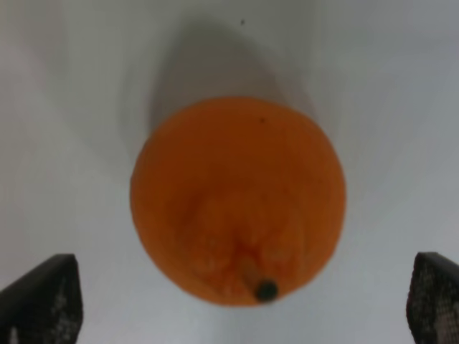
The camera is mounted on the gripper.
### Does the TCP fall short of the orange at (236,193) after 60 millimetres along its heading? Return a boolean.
False

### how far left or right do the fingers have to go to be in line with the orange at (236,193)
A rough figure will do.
Left 2 millimetres.

